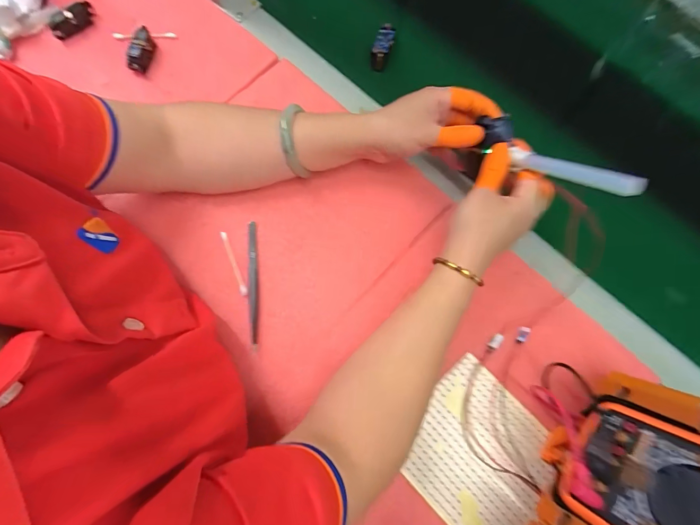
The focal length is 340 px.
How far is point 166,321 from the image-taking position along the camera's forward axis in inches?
9.67

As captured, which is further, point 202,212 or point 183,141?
point 202,212

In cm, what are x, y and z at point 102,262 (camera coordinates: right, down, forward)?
(-17.3, 0.0, 23.4)

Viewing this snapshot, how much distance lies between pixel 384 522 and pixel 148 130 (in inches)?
16.10

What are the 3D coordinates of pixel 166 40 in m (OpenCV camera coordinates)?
(-0.223, -0.269, 0.406)

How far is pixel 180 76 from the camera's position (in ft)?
1.322

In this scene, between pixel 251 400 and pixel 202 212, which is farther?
pixel 202 212

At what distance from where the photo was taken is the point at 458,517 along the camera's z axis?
0.300 meters

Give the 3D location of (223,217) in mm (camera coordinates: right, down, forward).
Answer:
(-136, -48, 361)

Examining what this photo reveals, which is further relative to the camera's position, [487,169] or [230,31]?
[230,31]

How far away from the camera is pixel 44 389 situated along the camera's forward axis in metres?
0.153

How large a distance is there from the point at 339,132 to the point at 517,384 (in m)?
0.303

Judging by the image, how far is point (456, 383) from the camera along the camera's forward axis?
12.89 inches

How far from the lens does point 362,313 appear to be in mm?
342

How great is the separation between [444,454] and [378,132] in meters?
0.311

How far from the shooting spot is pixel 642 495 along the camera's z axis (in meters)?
0.216

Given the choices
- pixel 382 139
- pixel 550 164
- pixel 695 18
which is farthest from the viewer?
pixel 695 18

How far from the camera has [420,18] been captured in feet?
1.546

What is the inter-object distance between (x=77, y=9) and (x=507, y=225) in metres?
0.536

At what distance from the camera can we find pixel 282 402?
1.043 ft

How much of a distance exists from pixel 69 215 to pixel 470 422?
0.367 meters

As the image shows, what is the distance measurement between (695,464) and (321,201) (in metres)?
0.352

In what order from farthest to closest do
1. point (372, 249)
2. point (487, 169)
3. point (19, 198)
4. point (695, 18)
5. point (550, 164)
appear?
1. point (695, 18)
2. point (372, 249)
3. point (487, 169)
4. point (550, 164)
5. point (19, 198)
